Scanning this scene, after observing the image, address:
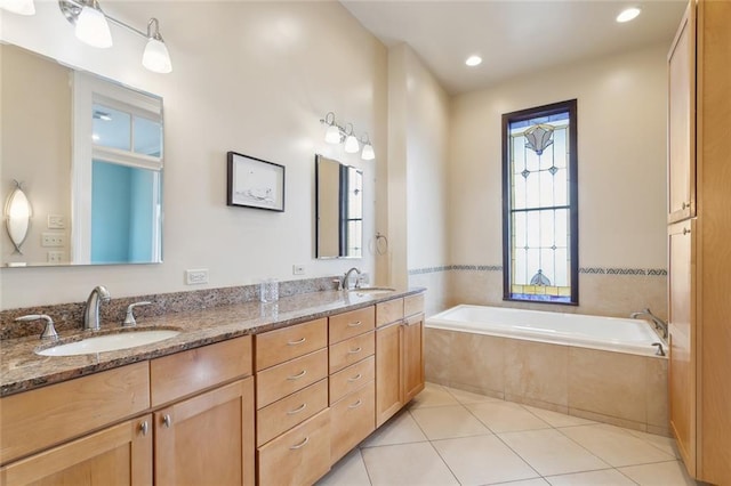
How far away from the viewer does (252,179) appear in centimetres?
208

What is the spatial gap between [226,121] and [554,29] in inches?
117

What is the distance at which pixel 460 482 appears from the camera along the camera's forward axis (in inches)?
71.5

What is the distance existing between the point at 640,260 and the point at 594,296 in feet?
1.71

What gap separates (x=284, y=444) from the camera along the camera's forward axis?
1.50m

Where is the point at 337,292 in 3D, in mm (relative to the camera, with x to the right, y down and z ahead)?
(-203, 360, 2529)

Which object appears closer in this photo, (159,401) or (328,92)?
(159,401)

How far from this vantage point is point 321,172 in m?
2.64

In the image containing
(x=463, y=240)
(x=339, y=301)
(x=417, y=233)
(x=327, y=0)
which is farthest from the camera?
(x=463, y=240)

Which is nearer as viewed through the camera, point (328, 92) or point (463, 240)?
point (328, 92)

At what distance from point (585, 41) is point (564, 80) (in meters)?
0.47

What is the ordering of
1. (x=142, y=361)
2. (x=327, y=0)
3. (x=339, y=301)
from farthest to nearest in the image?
(x=327, y=0)
(x=339, y=301)
(x=142, y=361)

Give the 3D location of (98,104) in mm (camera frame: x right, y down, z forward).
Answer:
(-1096, -571, 1437)

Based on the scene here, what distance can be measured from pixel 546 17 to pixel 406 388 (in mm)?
3214

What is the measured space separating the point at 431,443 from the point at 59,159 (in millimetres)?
2380

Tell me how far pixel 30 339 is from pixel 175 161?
3.01 feet

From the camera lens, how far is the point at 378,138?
3.30 metres

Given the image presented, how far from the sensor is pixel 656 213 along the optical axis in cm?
329

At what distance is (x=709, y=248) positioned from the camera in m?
1.66

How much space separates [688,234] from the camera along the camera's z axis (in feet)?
5.77

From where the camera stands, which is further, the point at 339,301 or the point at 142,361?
the point at 339,301

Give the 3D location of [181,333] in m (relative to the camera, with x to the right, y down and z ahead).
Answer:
(-0.67, 0.33, 1.28)

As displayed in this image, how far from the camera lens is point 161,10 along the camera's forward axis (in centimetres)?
167
